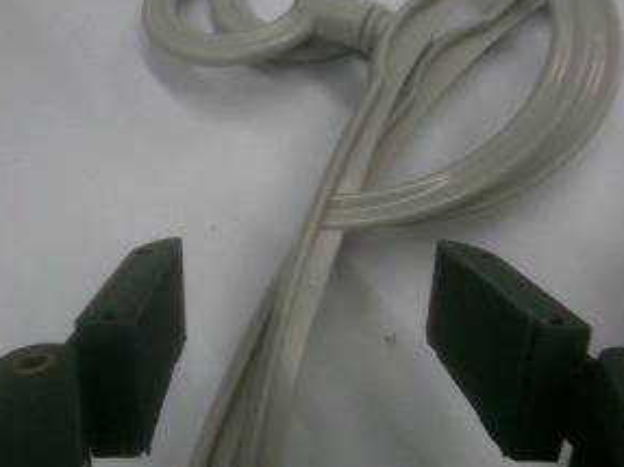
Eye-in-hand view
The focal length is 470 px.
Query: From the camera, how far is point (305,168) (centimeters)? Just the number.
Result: 14.6
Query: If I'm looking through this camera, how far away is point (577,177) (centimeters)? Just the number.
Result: 14.6
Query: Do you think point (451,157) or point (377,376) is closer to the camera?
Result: point (377,376)
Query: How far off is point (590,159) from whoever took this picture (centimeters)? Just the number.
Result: 14.8
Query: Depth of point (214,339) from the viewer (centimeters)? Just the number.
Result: 12.8
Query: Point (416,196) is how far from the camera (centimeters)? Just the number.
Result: 12.3
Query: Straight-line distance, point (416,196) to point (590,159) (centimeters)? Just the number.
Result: 6.3
